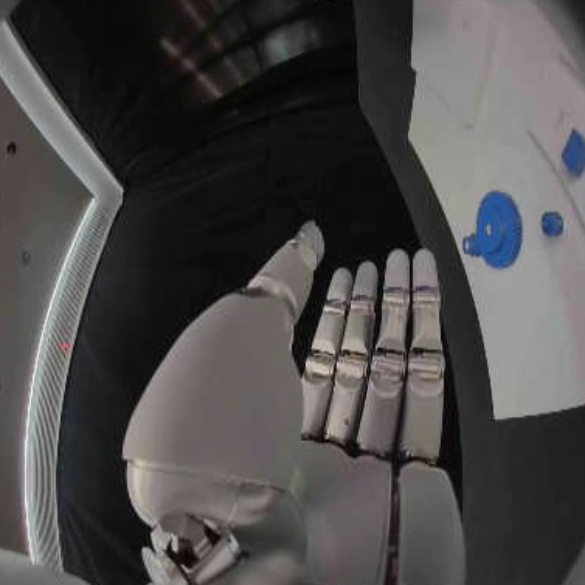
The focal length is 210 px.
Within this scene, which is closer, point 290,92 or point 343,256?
point 343,256

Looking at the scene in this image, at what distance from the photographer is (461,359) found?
0.253 meters

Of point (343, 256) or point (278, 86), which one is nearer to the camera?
point (343, 256)

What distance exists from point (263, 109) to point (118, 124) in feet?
3.553

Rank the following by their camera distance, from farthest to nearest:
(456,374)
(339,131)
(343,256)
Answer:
1. (339,131)
2. (343,256)
3. (456,374)

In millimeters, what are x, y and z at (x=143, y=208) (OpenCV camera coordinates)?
(-1012, -488, 1194)

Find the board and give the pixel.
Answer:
(525, 318)

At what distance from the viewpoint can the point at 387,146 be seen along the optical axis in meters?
0.442

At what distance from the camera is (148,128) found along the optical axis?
112.4 cm

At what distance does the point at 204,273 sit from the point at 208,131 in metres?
0.886

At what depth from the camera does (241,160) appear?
3.430 ft

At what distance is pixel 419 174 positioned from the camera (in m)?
0.320

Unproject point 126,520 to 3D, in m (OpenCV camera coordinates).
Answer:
(-0.716, 0.780, 0.503)

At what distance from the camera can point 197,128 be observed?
3.910 ft

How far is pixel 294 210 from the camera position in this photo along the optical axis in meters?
0.841

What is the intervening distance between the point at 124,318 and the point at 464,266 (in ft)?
4.304

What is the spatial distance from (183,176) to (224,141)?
30.6cm

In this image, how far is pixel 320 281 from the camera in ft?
2.317
